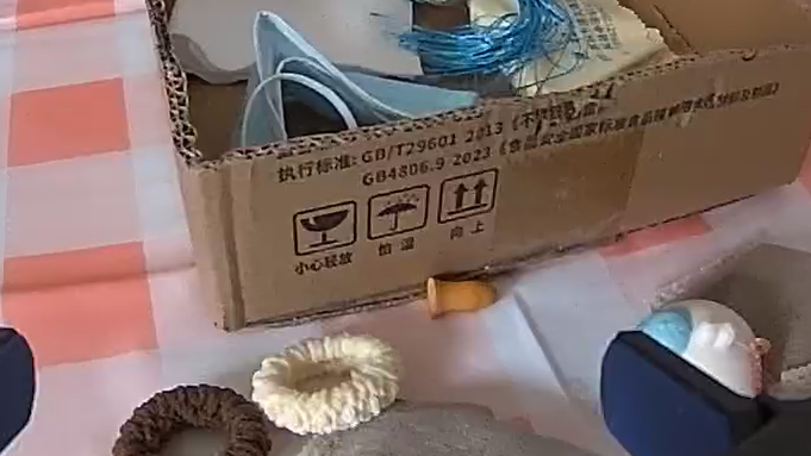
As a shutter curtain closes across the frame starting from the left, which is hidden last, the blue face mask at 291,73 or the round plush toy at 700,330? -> the round plush toy
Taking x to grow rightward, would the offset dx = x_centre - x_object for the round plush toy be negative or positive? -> negative
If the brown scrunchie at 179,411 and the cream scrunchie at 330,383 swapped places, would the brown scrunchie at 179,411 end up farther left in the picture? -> no
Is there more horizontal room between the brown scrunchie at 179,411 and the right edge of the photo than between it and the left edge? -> yes
